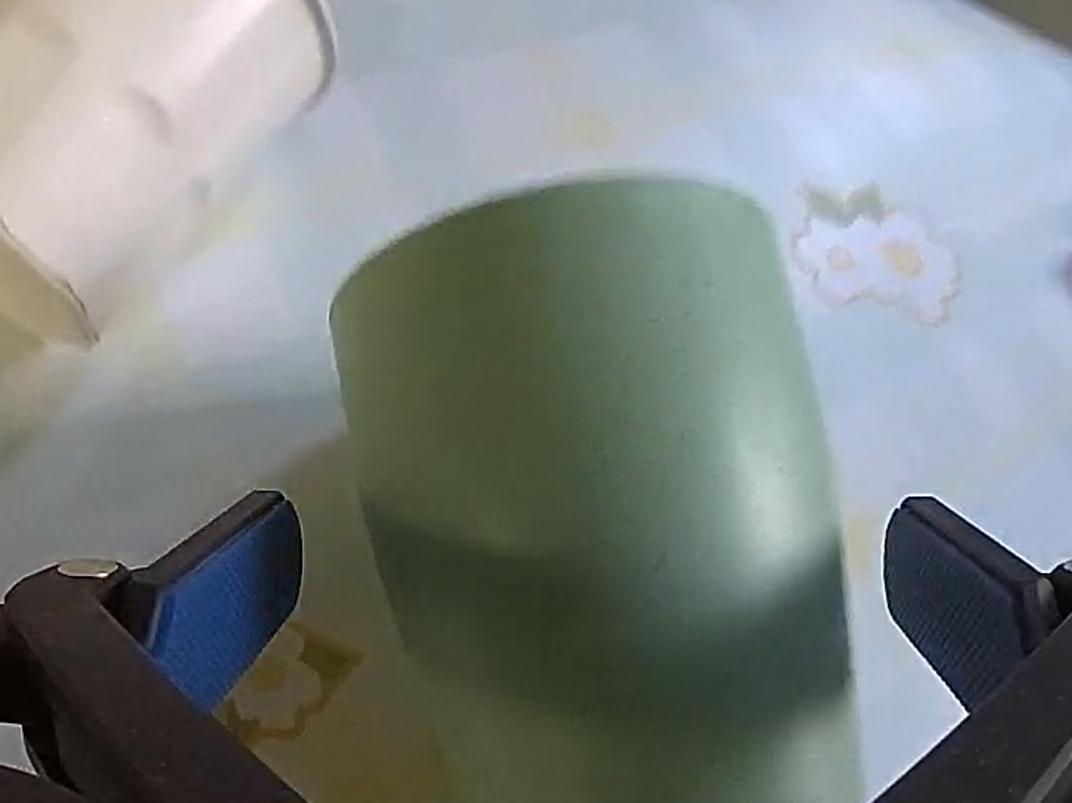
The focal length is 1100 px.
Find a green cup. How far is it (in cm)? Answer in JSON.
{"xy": [594, 464], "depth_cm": 12.6}
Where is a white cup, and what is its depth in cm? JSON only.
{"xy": [109, 109], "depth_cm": 15.3}
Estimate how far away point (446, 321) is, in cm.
13.6
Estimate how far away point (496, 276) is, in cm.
13.5
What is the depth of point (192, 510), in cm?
17.1
